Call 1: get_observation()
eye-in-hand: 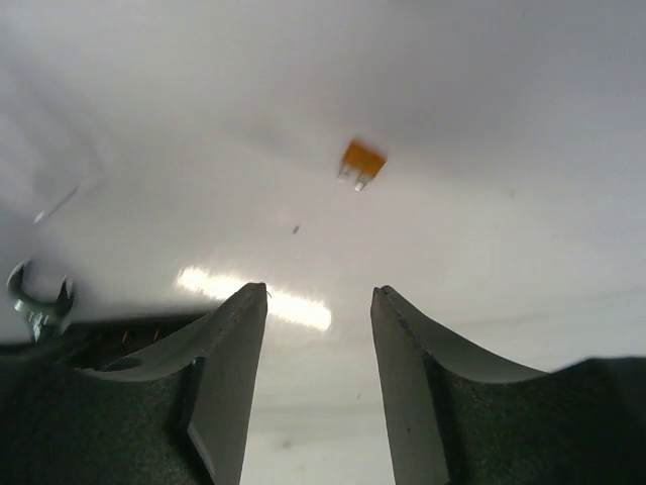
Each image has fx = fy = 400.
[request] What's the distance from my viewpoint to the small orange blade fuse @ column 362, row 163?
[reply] 0.192m
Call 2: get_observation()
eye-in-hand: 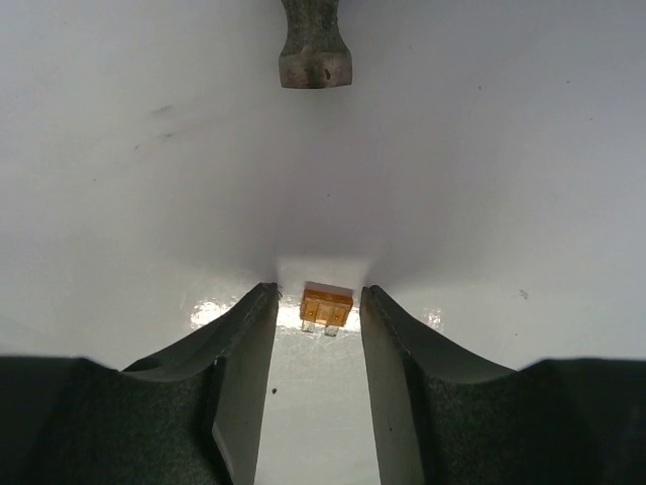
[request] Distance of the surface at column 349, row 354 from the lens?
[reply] 0.165m
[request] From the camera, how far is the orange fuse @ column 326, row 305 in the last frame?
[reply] 0.151m
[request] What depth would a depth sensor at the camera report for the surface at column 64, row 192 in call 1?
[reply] 0.199m
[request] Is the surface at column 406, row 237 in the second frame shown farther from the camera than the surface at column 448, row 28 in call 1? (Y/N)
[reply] N
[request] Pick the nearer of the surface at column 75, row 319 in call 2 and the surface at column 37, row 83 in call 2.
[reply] the surface at column 37, row 83 in call 2
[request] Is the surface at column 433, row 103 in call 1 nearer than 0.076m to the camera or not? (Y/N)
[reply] N
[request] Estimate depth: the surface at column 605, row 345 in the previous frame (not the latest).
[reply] 0.235m
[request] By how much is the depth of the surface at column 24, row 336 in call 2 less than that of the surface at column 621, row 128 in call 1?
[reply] 0.026m
